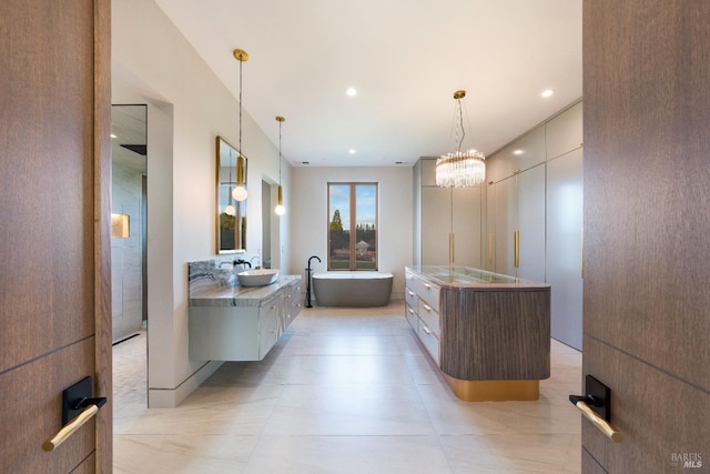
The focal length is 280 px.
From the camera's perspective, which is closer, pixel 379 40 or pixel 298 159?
pixel 379 40

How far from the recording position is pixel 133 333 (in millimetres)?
3945

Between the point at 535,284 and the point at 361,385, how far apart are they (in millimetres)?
1777

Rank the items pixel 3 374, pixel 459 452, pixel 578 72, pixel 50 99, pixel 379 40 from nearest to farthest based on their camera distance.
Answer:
pixel 3 374, pixel 50 99, pixel 459 452, pixel 379 40, pixel 578 72

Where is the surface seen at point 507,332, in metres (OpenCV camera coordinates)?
(1.24, 0.78, 2.28)

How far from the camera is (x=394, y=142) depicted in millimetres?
4879

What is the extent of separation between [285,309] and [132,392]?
1481 millimetres

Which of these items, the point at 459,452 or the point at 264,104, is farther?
the point at 264,104

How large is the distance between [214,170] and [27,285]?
261cm

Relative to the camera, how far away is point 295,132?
439 cm

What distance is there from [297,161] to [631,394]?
6.00 meters

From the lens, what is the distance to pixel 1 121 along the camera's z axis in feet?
1.54

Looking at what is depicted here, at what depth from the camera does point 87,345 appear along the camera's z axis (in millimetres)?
644

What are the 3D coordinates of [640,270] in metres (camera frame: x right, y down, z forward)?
(0.54, 0.06, 0.53)

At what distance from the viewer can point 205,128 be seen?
268 cm

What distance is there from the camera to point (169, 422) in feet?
6.81

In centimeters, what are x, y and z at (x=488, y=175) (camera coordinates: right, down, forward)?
(269, -123, 564)

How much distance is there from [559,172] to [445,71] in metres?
2.12

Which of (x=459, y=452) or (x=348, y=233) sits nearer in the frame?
(x=459, y=452)

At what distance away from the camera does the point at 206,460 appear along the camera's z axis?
5.65 feet

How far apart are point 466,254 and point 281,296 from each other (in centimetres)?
419

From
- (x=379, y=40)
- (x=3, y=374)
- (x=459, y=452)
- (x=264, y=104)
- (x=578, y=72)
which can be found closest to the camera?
(x=3, y=374)

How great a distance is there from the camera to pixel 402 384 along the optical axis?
2.61 meters
